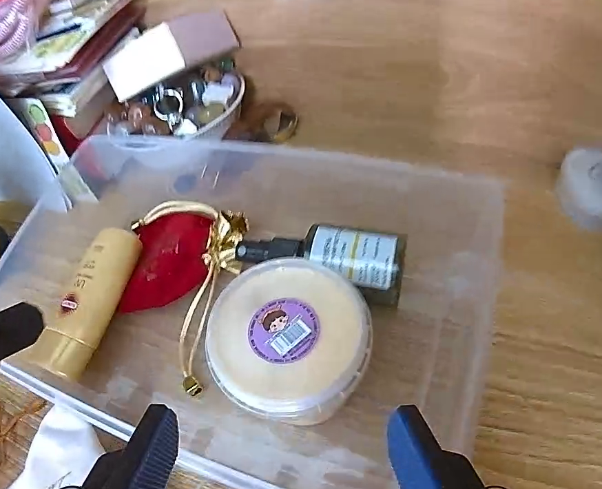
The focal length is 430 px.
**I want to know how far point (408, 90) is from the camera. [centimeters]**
Approximately 30.3 centimeters

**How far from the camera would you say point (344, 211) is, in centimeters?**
Approximately 24.4 centimeters

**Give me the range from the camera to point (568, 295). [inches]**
Approximately 9.3 inches

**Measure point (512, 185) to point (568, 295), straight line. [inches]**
Approximately 3.8 inches

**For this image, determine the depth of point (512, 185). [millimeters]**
Approximately 295 millimeters

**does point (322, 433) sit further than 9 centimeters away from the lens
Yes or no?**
Yes

